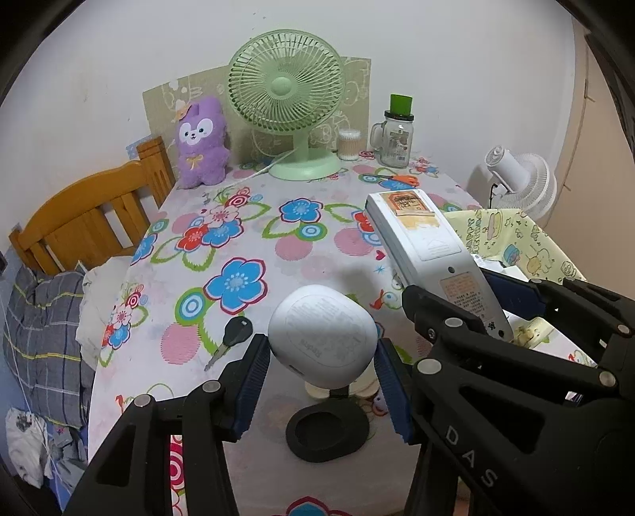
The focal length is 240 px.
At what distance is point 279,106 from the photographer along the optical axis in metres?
0.34

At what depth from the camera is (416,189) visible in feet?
0.51

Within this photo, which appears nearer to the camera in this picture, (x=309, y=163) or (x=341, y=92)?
(x=341, y=92)

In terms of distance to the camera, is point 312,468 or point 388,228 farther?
point 312,468

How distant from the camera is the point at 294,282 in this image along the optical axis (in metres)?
0.30

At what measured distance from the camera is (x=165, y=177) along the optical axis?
516 mm

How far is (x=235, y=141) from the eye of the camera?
542mm

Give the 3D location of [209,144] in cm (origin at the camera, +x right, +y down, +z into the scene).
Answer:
(-25.0, -30.1, 45.1)

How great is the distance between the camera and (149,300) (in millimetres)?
282

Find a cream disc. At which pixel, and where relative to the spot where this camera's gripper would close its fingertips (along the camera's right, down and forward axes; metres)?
[357,387], offset (0.034, 0.064, 0.073)

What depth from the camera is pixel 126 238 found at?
62.8cm

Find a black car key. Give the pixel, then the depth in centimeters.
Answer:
(234,335), 24.6 centimeters

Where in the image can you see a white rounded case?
(322,335)

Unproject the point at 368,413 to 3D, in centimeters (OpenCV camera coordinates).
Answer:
(4.4, 12.2, 19.2)

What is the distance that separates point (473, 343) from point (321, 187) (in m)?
0.45

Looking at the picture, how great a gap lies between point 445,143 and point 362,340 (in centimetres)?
80.7

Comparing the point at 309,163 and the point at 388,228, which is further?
the point at 309,163

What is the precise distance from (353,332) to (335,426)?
0.399 feet

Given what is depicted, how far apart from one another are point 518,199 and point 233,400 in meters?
0.90

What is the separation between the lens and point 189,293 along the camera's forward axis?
0.29m

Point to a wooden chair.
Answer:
(91, 214)
